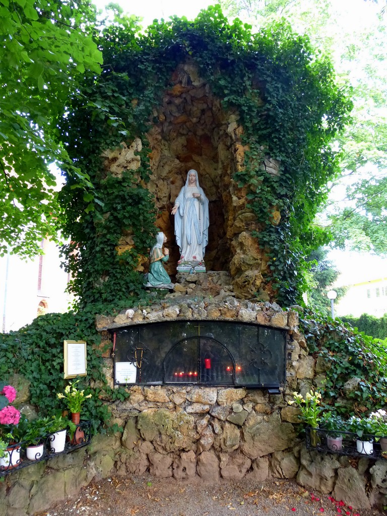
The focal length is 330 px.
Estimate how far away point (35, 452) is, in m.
3.586
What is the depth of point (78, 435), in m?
4.195
